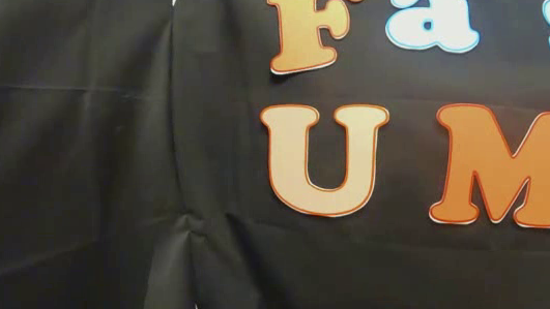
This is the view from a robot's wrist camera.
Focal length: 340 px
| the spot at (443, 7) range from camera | 0.689 m |
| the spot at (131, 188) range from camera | 0.774 m |
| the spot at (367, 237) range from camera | 0.792 m |
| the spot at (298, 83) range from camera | 0.880 m |
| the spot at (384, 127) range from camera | 0.769 m |
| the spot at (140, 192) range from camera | 0.804 m |
